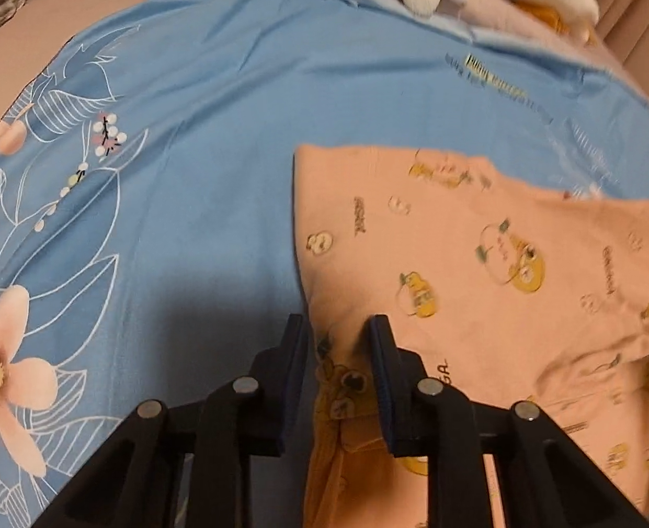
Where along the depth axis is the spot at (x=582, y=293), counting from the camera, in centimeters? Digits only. 18.7
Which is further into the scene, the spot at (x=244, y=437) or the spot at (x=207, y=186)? spot at (x=207, y=186)
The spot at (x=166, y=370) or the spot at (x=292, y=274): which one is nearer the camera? spot at (x=166, y=370)
